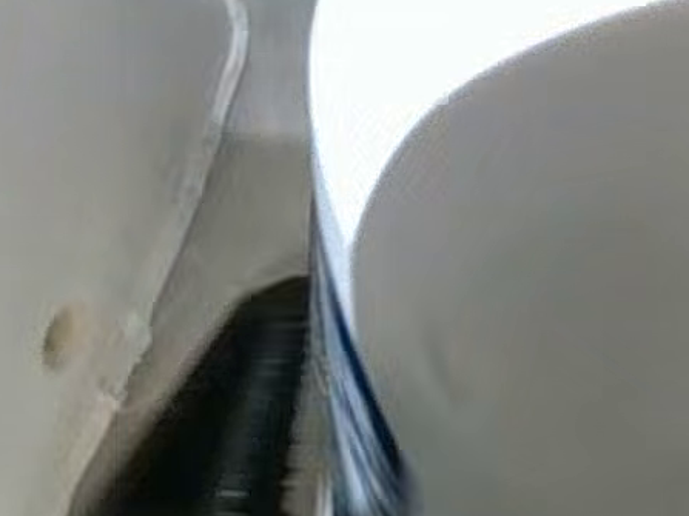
camera to the spot at (278,154) distance pls
(Unit: meters) Round it. Answer: 0.32 meters.
The spot at (8,307) to the spot at (99,418), how far? (Unit: meters) Round it. Answer: 0.06 meters.
What distance separates the spot at (150,3) from the camera? (Unit: meters) Round it. Answer: 0.26 meters.
